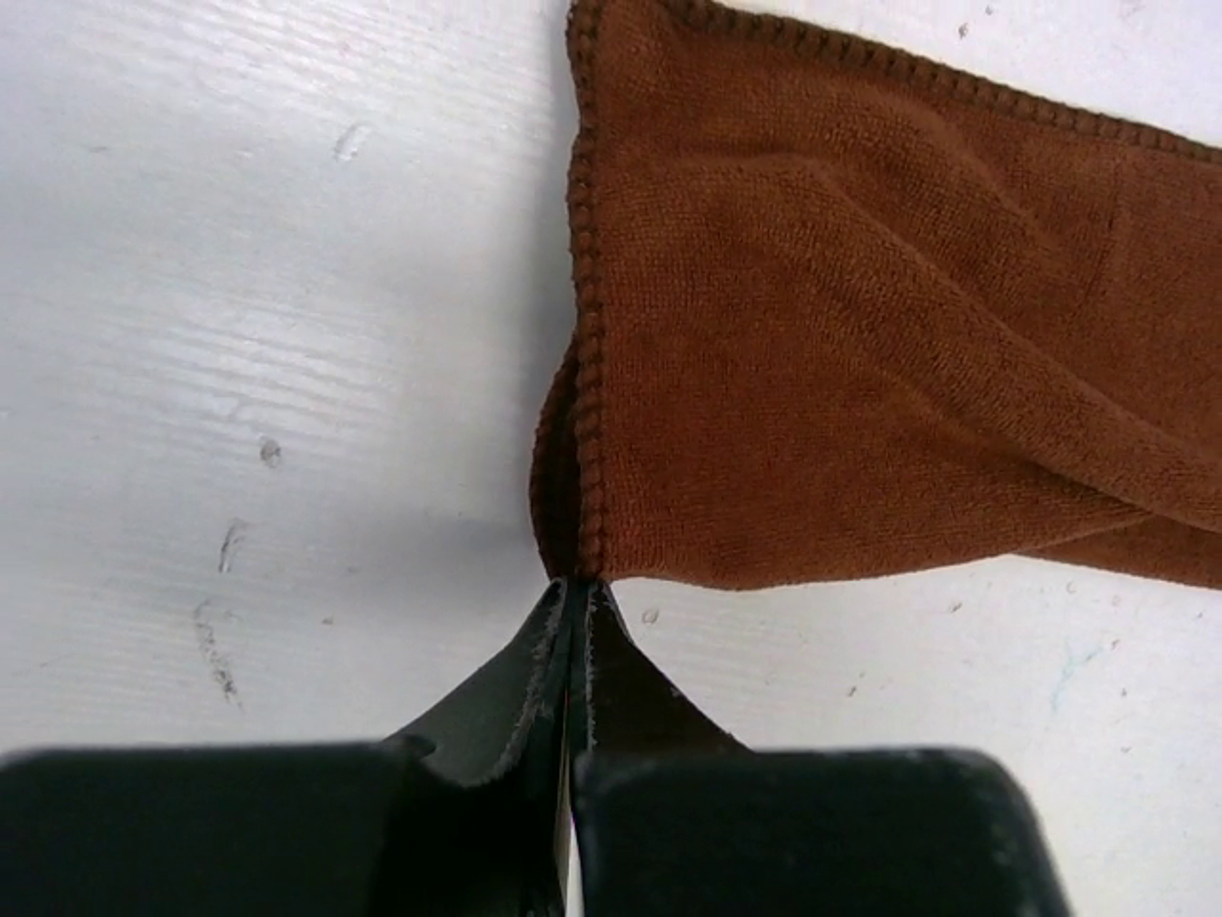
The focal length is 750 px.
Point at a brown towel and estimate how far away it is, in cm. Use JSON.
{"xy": [902, 297], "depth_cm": 15.5}
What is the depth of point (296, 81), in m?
0.13
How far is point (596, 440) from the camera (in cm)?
15.2
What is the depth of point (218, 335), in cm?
14.0
